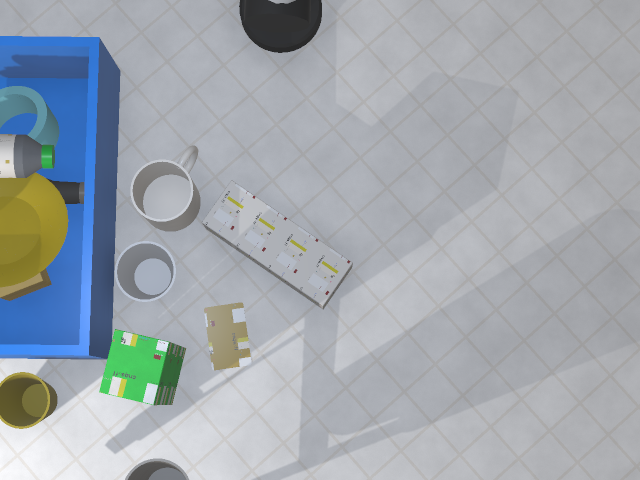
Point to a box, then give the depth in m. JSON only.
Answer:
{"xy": [142, 368], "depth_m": 1.577}

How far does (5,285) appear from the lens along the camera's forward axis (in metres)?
1.66

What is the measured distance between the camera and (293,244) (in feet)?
5.63

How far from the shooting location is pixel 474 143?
180.5 centimetres

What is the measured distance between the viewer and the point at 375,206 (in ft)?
5.89

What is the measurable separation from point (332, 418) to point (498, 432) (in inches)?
8.80

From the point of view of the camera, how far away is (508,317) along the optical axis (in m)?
1.77

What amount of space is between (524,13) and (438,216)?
31.1 cm

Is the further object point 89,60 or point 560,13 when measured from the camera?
point 560,13

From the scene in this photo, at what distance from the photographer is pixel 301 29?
5.688ft

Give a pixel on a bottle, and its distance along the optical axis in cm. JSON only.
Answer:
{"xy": [23, 156], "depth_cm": 163.3}

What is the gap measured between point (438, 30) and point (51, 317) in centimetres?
66.3

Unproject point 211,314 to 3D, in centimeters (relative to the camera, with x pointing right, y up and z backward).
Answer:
(-14.7, -10.1, -177.7)

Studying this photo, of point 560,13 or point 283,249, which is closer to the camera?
point 283,249

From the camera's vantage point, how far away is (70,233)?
1.79m

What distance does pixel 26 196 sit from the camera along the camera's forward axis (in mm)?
1729

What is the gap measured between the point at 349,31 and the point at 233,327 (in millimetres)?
442

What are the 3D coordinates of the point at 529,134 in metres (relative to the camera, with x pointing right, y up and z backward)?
(0.289, 0.145, -1.806)
